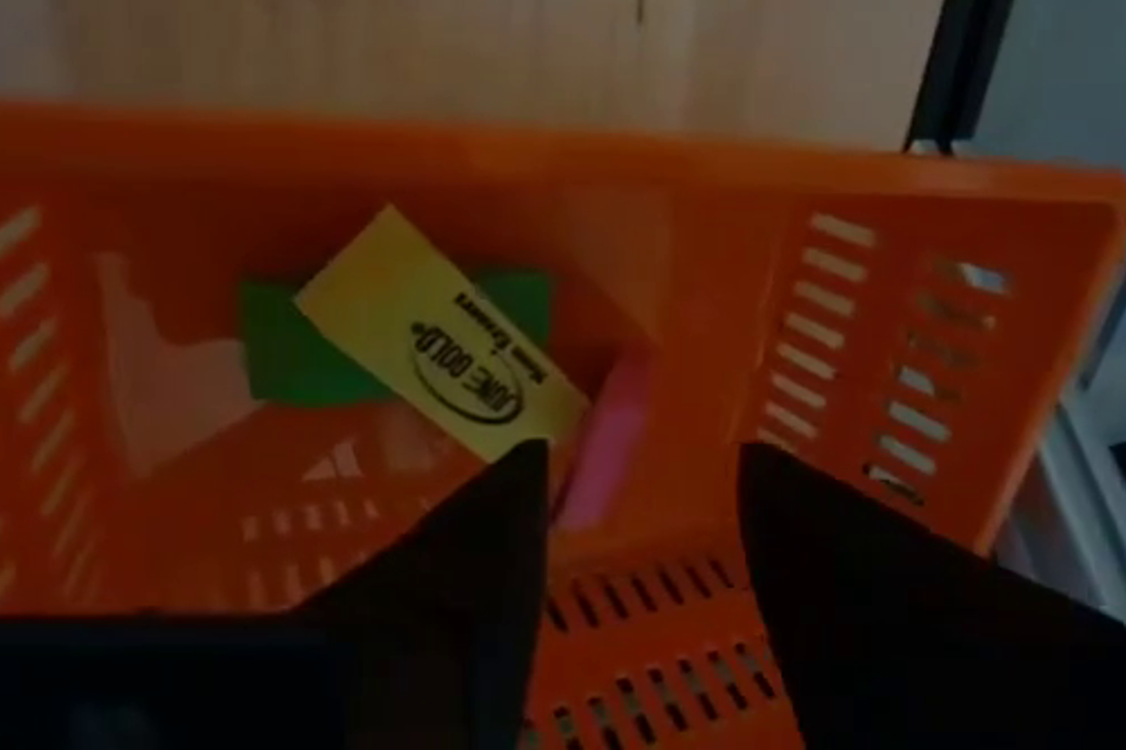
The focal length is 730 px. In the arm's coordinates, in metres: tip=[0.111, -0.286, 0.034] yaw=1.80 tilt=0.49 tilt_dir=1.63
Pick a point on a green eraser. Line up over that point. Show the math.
Green eraser: at (300, 368)
Going straight down, the gripper lands at: (558, 387)
Gap right in the image ≈ -0.043 m
Gap up in the image ≈ 0.010 m
Image right, in the arm's axes = (cos(yaw), sin(yaw)) = (cos(1.80), sin(1.80)) = (-0.227, 0.974)
Image up, in the arm's axes = (-sin(yaw), cos(yaw)) = (-0.974, -0.227)
Move = gap right × image right + gap up × image up = -0.043 × (-0.227, 0.974) + 0.010 × (-0.974, -0.227) = (0.000, -0.044) m
Target = tip + move = (0.111, -0.286) + (0.000, -0.044) = (0.111, -0.330) m
Distance to move = √(0.000² + (-0.044)²) = 0.044 m
Lined up before the move (within 0.02 m)? 0.044 ≥ 0.02, so no
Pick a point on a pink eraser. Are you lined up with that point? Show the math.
Pink eraser: at (611, 438)
Going straight down, the gripper lands at: (558, 387)
Gap right in the image ≈ 0.012 m
Gap up in the image ≈ -0.015 m
Image right, in the arm's axes = (cos(yaw), sin(yaw)) = (cos(1.80), sin(1.80)) = (-0.227, 0.974)
Image up, in the arm's axes = (-sin(yaw), cos(yaw)) = (-0.974, -0.227)
Move = gap right × image right + gap up × image up = 0.012 × (-0.227, 0.974) + (-0.015) × (-0.974, -0.227) = (0.012, 0.015) m
Target = tip + move = (0.111, -0.286) + (0.012, 0.015) = (0.123, -0.271) m
Distance to move = √(0.012² + 0.015²) = 0.019 m
Lined up (within 0.02 m)? 0.019 < 0.02, so yes
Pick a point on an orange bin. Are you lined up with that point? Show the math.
Orange bin: at (856, 291)
Going straight down, the gripper lands at: (558, 387)
Gap right in the image ≈ 0.055 m
Gap up in the image ≈ 0.015 m
Image right, in the arm's axes = (cos(yaw), sin(yaw)) = (cos(1.80), sin(1.80)) = (-0.227, 0.974)
Image up, in the arm's axes = (-sin(yaw), cos(yaw)) = (-0.974, -0.227)
Move = gap right × image right + gap up × image up = 0.055 × (-0.227, 0.974) + 0.015 × (-0.974, -0.227) = (-0.027, 0.050) m
Target = tip + move = (0.111, -0.286) + (-0.027, 0.050) = (0.084, -0.236) m
Distance to move = √((-0.027)² + 0.050²) = 0.057 m
Lined up (within 0.02 m)? 0.057 ≥ 0.02, so no
